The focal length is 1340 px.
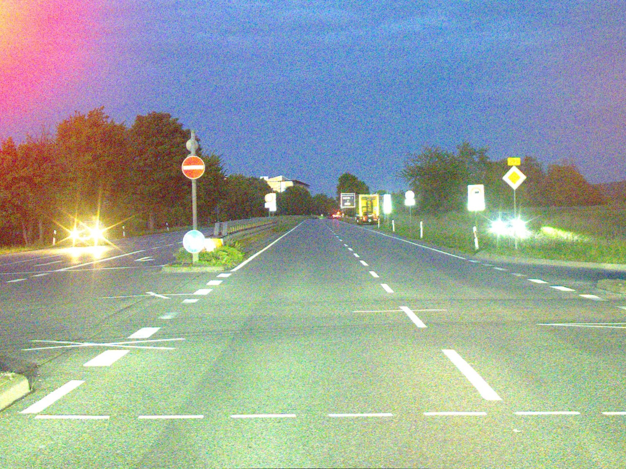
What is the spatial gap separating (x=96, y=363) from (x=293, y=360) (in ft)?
6.57

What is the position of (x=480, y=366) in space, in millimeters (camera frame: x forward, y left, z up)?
(13347, -1671, -1306)

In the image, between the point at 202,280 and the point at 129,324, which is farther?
the point at 202,280

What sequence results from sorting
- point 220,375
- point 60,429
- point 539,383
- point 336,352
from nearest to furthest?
point 60,429 → point 539,383 → point 220,375 → point 336,352

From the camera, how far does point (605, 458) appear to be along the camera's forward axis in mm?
8309

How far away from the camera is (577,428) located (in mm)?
9521

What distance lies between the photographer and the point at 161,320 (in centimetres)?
1903

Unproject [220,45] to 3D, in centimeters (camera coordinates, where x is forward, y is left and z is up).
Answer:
(3473, 239, 486)

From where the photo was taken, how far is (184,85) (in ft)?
115

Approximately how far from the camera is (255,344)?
15.6 meters

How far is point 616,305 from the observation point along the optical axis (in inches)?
887

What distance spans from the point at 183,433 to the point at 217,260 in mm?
25375

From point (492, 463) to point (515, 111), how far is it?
38.5m

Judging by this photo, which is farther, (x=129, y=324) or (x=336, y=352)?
(x=129, y=324)

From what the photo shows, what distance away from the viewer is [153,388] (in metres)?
11.7

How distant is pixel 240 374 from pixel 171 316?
725 centimetres

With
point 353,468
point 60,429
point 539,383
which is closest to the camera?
point 353,468

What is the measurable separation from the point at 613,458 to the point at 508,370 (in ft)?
15.0

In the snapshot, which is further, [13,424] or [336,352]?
[336,352]

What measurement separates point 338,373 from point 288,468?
186 inches

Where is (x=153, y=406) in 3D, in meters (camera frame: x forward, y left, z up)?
(10.54, 1.25, -1.34)

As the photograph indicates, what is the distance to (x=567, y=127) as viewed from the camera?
45.4m

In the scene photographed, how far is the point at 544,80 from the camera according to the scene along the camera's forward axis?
1781 inches
